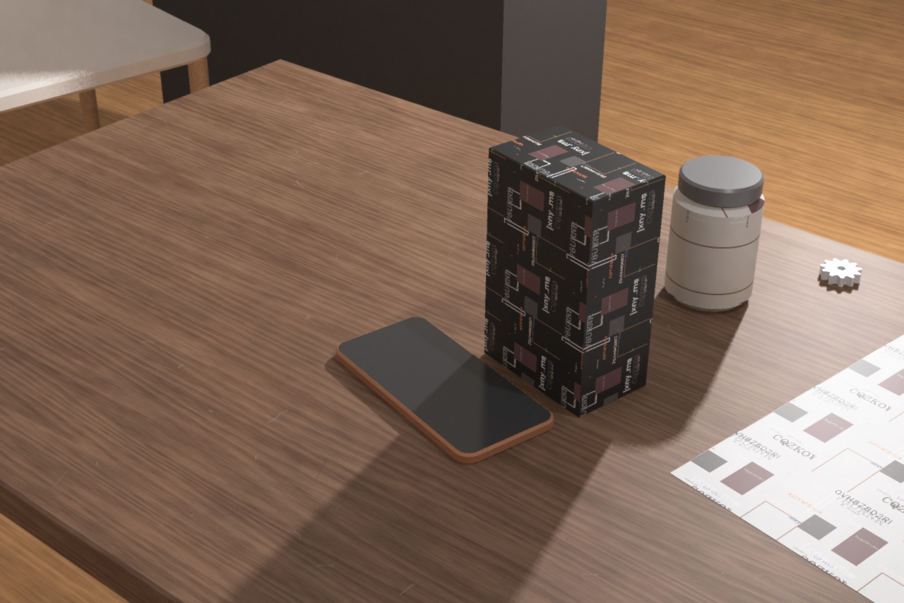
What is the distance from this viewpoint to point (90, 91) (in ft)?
7.453

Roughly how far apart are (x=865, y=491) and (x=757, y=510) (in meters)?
0.072

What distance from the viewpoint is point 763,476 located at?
84.4 cm

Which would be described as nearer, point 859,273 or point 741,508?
point 741,508

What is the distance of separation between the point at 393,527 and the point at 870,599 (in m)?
0.272

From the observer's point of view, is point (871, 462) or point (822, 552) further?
point (871, 462)

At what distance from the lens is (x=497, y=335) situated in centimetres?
94.1

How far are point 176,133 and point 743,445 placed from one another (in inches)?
26.07

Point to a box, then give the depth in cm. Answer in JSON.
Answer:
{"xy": [571, 266], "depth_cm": 85.0}

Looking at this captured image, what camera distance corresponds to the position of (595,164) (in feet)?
2.819

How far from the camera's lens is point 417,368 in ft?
3.051

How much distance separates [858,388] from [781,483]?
0.419 feet

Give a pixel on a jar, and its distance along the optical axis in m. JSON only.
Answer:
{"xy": [715, 233], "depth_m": 0.974}

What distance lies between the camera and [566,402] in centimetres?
90.1

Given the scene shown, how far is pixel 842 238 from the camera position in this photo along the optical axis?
2402 millimetres

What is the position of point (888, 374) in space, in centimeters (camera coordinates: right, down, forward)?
(30.3, 5.1, 94.2)

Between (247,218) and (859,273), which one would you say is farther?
(247,218)

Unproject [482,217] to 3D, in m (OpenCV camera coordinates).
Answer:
(0.025, -0.071, 1.143)

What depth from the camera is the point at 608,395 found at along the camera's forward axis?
0.906 meters
